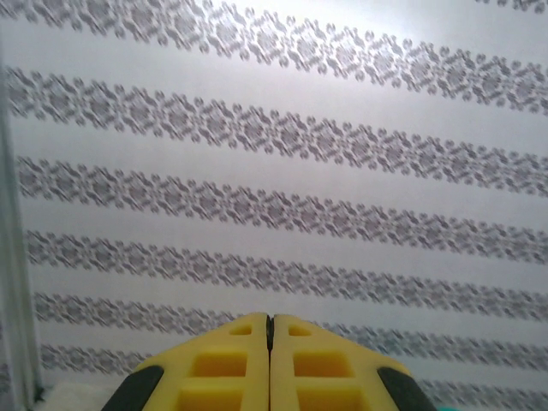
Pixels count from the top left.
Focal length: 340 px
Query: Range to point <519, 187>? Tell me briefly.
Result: 594 mm.
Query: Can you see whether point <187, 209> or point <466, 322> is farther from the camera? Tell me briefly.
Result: I think point <466, 322>.
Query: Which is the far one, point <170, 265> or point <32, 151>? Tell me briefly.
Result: Farther: point <170, 265>
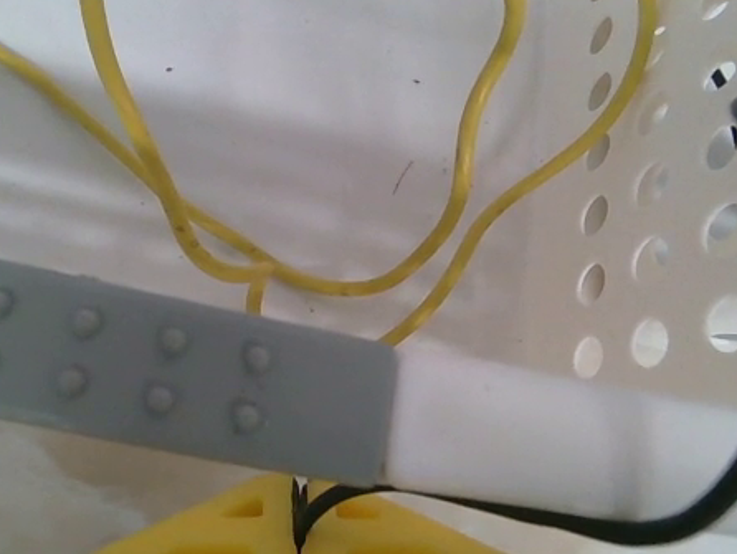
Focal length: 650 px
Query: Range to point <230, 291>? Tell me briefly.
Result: 134 mm.
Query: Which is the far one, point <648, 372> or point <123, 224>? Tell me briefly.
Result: Farther: point <123, 224>
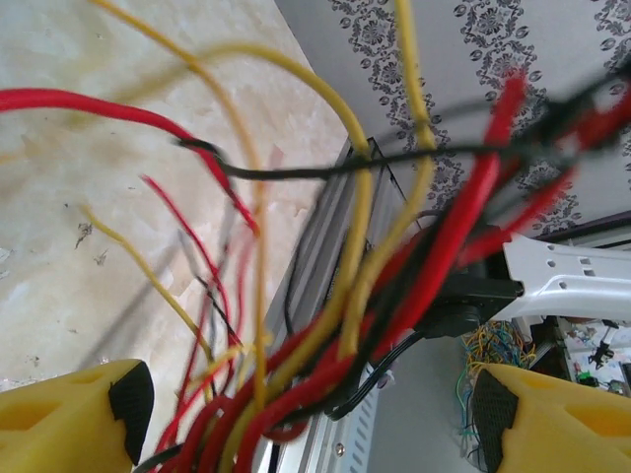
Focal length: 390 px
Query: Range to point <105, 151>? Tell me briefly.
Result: 219 mm.
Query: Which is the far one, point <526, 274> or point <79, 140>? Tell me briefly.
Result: Farther: point <526, 274>
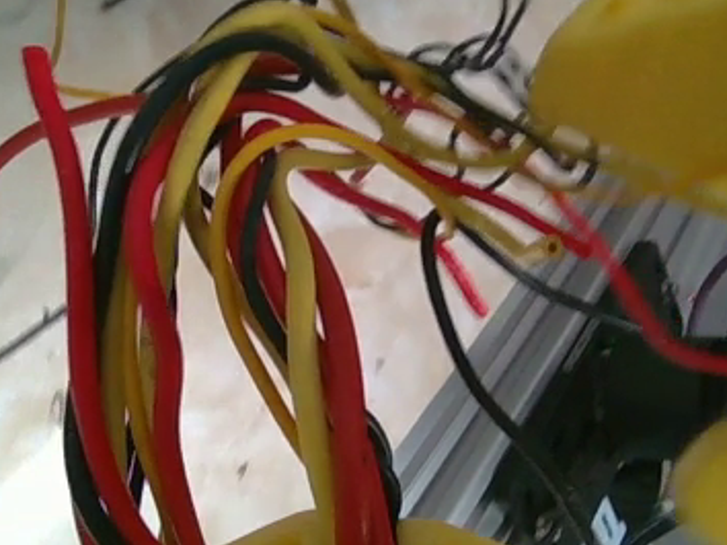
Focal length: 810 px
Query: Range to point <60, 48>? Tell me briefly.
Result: 219 mm.
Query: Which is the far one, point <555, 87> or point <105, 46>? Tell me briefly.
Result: Farther: point <105, 46>
